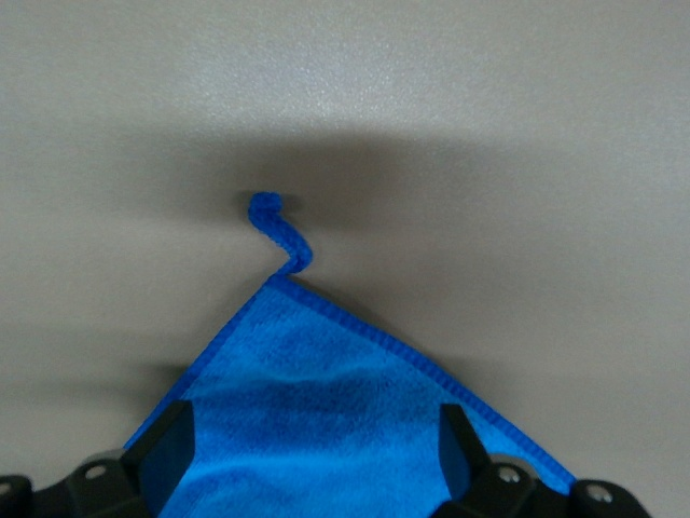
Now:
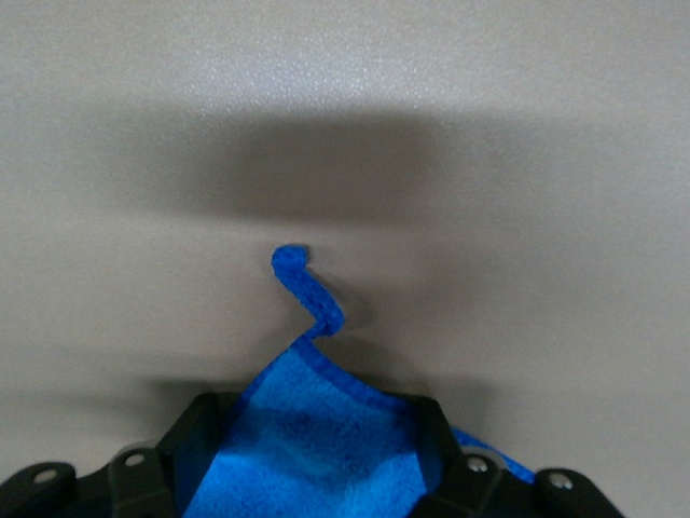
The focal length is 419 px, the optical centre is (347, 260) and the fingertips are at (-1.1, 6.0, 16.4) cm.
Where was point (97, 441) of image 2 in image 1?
[92, 426]
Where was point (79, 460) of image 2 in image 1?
[71, 446]
